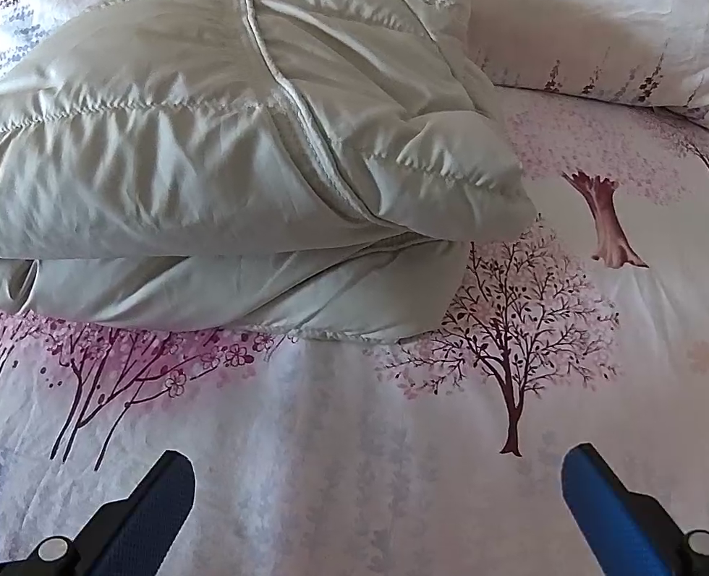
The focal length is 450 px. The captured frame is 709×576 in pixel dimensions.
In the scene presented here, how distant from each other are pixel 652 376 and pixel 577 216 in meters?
0.117

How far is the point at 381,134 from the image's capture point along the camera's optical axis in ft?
0.410

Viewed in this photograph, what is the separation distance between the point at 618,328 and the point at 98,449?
25.2cm

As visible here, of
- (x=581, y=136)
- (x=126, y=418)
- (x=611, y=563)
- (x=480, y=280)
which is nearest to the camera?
(x=611, y=563)

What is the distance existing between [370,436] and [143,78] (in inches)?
6.00

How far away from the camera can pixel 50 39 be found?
15.0 cm

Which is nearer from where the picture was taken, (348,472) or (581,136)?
(348,472)

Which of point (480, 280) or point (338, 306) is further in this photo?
point (480, 280)

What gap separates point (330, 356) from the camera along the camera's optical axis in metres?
0.190

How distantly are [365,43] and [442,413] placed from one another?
14.6 cm

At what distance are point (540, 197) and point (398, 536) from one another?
8.61 inches

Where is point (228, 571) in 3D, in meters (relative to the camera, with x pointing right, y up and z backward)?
(-0.046, -0.099, -0.130)

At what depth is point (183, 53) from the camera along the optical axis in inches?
5.07

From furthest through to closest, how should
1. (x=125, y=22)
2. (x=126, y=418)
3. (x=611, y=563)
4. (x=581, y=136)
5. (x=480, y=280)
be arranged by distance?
(x=581, y=136), (x=480, y=280), (x=126, y=418), (x=125, y=22), (x=611, y=563)

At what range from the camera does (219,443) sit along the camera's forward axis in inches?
6.47

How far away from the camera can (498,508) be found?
143 mm

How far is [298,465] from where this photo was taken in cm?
15.8

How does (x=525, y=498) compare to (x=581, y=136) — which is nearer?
(x=525, y=498)

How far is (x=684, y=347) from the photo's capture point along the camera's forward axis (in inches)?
7.30

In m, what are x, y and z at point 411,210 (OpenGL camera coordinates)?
(0.017, 0.023, -0.132)

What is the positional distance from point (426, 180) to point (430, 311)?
0.242 feet

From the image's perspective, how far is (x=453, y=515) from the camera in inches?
5.60

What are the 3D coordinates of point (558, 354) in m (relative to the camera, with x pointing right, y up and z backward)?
(0.093, -0.029, -0.187)
